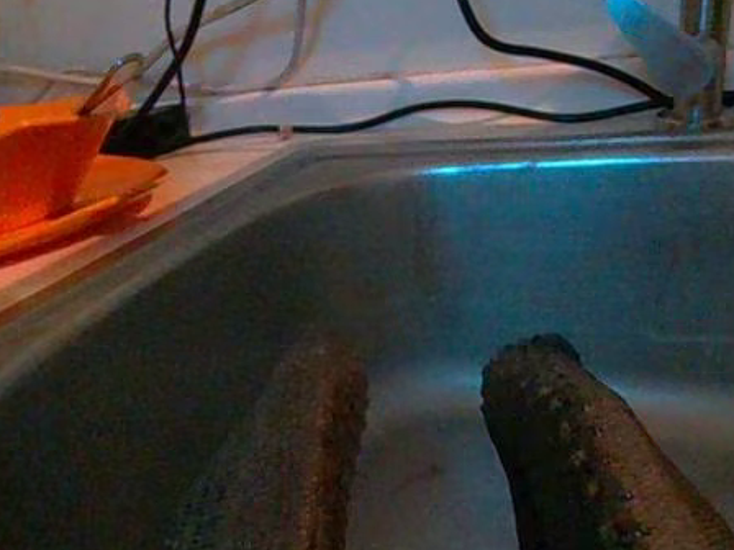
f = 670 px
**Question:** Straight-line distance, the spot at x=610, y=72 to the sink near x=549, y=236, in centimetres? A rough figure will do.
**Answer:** 11 cm

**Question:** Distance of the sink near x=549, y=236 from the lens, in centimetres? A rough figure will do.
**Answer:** 39 cm

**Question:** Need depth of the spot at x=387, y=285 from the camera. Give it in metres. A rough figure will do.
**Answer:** 0.41 m

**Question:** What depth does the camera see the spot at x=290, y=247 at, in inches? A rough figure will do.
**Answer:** 15 in

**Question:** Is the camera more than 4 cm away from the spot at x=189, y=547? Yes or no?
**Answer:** yes

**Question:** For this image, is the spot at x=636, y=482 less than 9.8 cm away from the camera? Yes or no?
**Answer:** yes

